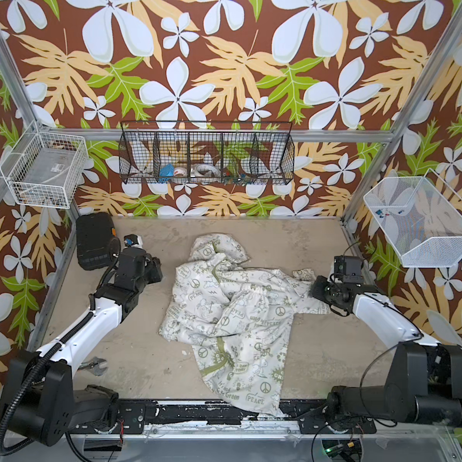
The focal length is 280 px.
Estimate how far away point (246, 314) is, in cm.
86.5
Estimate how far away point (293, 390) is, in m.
0.804
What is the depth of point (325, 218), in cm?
126.5
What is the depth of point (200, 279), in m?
0.884
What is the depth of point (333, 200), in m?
1.201
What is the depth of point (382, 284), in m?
1.035
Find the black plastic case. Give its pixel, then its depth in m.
(96, 243), 1.065 m
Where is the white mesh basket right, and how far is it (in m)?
(425, 224), 0.833 m
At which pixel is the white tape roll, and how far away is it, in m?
(215, 171), 0.992 m
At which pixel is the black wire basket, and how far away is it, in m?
(190, 151), 0.991 m
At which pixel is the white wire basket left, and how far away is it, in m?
(44, 166), 0.877 m
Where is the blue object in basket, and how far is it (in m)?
(167, 170), 0.945 m
